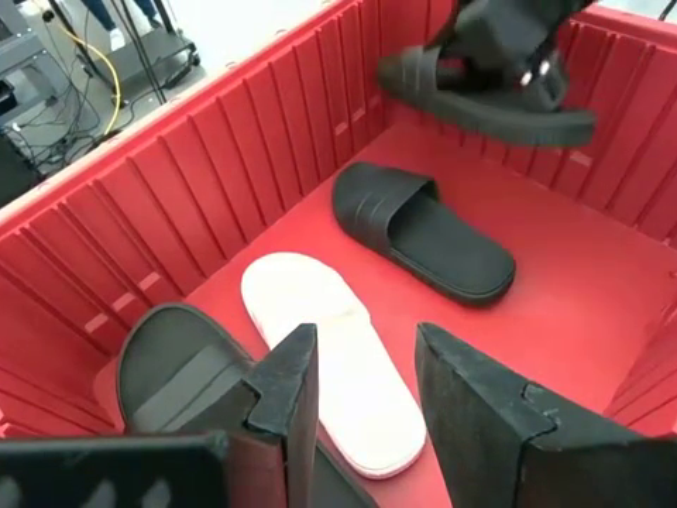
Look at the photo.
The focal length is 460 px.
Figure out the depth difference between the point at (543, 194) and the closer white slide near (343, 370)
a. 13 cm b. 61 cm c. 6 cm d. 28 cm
a
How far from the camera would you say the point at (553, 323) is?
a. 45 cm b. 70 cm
a
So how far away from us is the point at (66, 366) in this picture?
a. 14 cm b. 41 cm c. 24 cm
b
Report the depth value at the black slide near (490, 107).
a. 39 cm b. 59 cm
a
